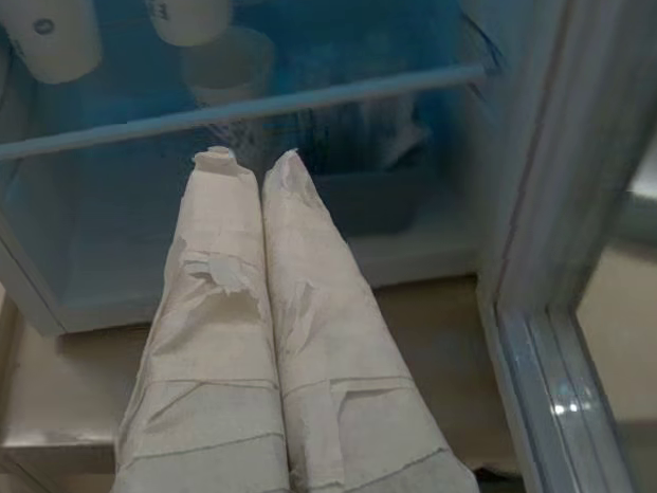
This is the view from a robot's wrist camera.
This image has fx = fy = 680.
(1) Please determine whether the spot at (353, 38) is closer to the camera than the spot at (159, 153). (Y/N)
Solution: Y.
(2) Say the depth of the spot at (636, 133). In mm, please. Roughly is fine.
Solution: 326
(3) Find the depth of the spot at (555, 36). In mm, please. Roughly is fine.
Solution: 321
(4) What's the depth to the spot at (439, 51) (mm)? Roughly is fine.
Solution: 471
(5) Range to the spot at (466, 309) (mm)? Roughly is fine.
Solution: 552
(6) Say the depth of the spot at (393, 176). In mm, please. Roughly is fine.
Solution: 466
